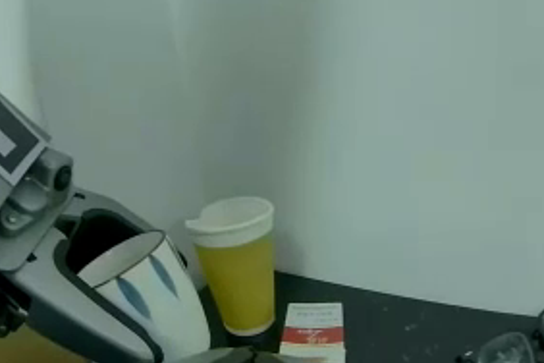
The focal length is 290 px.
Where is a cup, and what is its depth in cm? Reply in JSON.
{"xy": [232, 234], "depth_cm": 24.6}
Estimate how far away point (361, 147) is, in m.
0.289
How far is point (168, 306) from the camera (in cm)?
17.3
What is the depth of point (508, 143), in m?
0.208
